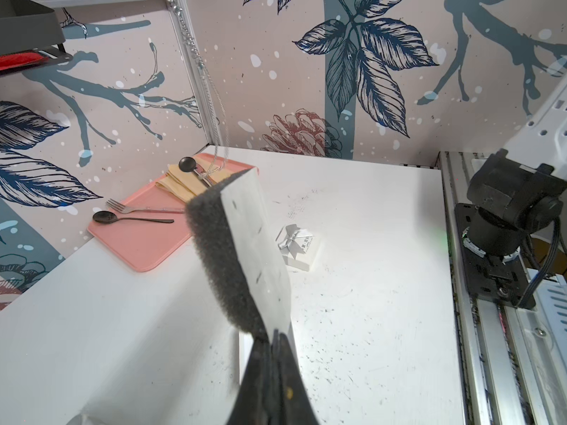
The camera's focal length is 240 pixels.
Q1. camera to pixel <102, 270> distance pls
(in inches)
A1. 18.0 inches

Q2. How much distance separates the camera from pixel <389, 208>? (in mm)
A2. 513 millimetres

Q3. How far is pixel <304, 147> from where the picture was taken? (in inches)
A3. 31.1 inches

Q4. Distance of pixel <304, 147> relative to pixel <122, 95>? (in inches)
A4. 20.8 inches

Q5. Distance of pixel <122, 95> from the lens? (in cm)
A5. 58.4 centimetres

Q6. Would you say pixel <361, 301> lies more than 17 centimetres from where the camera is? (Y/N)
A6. Y

